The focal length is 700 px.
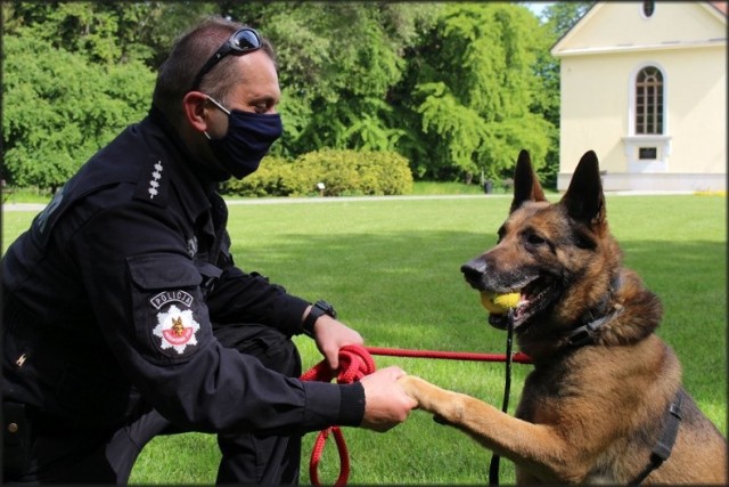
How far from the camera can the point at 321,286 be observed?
9086mm

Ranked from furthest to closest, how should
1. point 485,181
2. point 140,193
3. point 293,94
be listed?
1. point 293,94
2. point 485,181
3. point 140,193

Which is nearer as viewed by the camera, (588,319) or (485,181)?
(588,319)

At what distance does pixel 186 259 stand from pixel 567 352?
5.77ft

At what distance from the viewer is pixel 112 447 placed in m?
2.89

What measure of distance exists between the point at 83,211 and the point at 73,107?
25326mm

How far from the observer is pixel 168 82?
261 centimetres

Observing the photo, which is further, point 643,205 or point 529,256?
point 643,205

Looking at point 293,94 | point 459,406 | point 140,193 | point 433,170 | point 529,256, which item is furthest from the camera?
point 293,94

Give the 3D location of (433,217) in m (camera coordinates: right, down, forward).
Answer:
(1.94, -0.74, 19.73)

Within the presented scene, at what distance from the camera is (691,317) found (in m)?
7.06

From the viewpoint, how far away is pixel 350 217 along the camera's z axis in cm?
2028

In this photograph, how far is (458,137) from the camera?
1731cm

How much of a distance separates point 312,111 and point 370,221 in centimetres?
1893

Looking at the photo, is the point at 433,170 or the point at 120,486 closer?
the point at 120,486

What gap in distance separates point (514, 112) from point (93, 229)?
1405cm

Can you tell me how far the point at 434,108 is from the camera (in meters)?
20.6

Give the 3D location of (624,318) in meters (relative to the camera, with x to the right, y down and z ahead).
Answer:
(1.18, 0.34, 3.17)

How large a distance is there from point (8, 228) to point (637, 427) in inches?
532

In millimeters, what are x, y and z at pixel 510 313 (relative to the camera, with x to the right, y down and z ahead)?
(660, 313, 3164)

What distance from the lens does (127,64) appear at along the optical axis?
30.1 metres

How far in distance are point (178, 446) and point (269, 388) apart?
1.88m

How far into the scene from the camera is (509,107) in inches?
601
